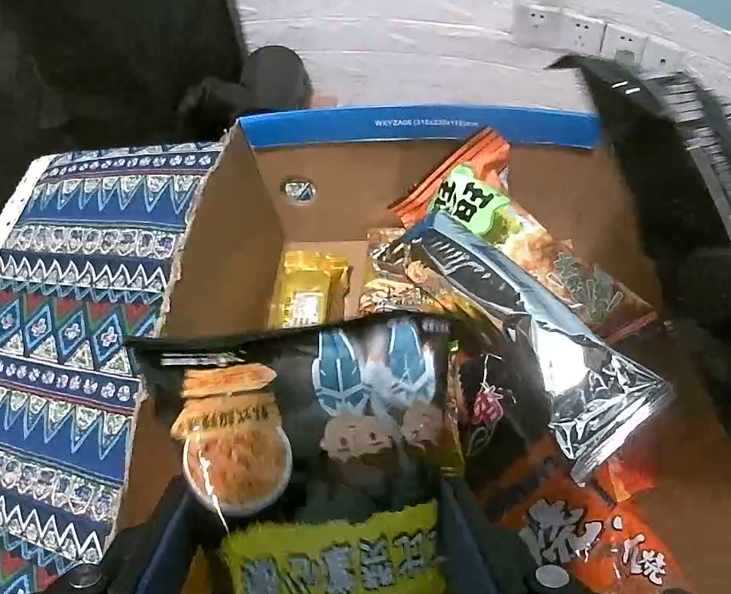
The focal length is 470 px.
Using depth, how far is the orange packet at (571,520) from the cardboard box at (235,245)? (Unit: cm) Best guess: 21.2 cm.
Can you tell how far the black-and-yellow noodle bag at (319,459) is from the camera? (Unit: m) Around 0.098 m.
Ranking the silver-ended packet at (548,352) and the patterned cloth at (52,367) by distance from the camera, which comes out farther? It would be the patterned cloth.
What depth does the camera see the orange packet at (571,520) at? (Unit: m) 0.146 m from the camera.
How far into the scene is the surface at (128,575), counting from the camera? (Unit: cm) I'd estimate 6.3 cm.
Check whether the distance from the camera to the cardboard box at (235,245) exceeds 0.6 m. No
